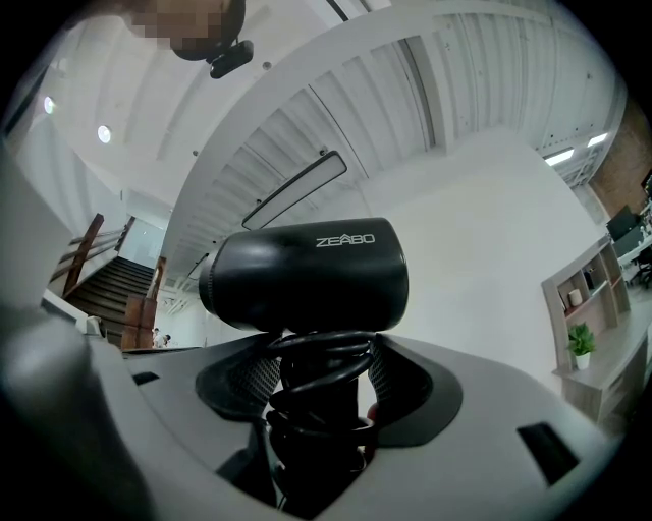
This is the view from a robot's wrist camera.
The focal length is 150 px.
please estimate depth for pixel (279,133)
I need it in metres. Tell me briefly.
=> In this image, the depth of pixel (279,133) is roughly 1.04 meters.
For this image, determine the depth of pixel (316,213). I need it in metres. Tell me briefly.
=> The distance between the lens and pixel (316,213) is 1.84 meters.
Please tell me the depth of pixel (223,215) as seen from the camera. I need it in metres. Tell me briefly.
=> In camera coordinates, pixel (223,215) has a depth of 1.72 meters.
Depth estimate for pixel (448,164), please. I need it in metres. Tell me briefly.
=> The estimated depth of pixel (448,164) from the camera is 1.06 meters.
